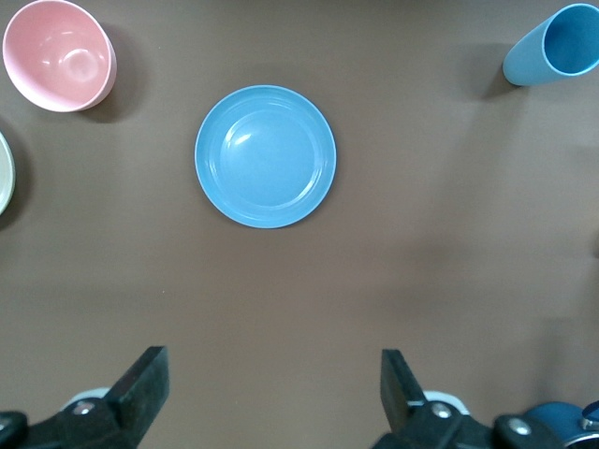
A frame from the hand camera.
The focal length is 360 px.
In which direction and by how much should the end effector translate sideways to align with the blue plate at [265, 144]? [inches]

1.5 left

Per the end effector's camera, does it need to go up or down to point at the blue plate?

up

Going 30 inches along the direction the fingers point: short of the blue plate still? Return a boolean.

False

